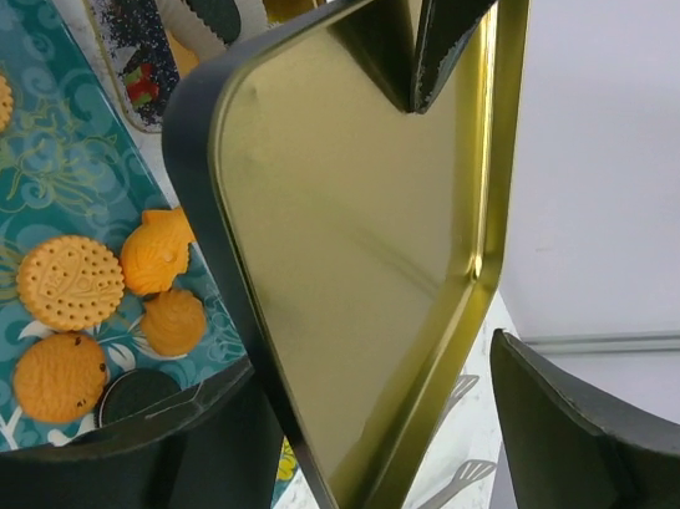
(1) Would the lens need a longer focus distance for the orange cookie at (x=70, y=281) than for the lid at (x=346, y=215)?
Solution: yes
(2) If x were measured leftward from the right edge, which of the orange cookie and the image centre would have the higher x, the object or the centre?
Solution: the object
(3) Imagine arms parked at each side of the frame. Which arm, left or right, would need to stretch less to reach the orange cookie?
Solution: left
